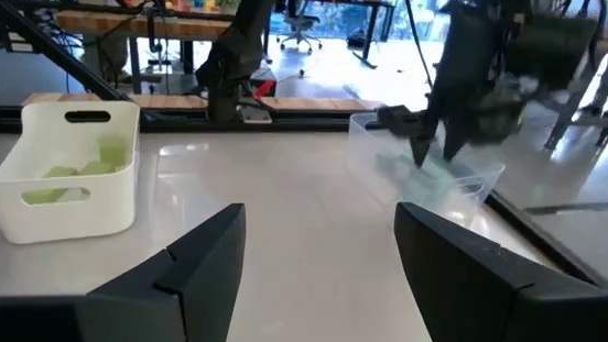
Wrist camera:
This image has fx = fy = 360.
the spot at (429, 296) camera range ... 3 inches.
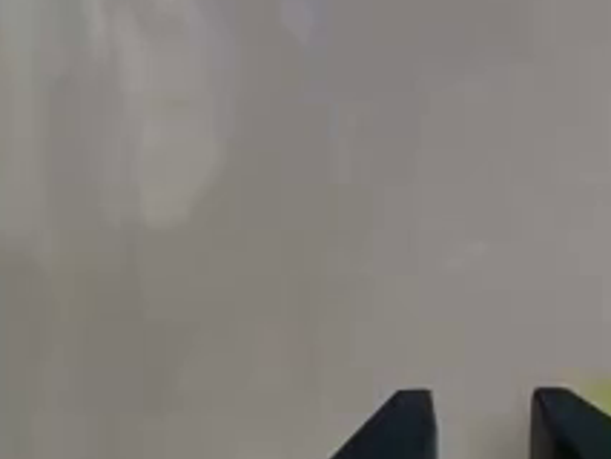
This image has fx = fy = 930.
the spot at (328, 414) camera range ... 10 inches.
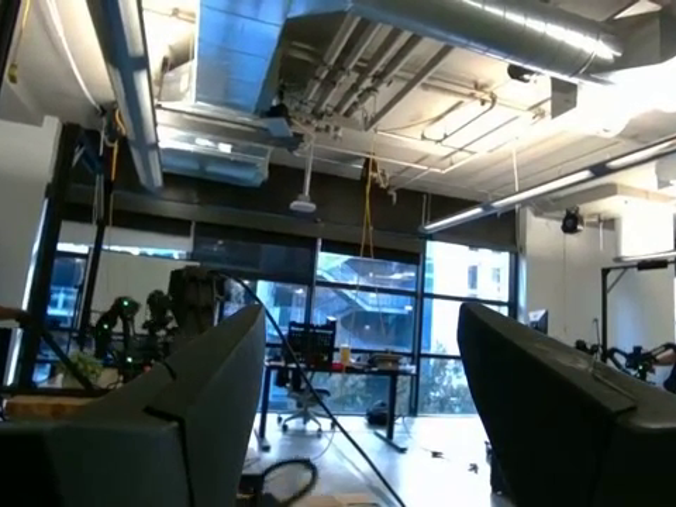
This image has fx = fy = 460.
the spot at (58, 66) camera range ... 125 inches.
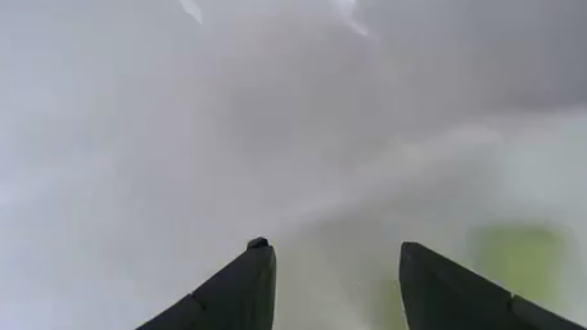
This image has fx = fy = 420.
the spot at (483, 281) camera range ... 3 inches.
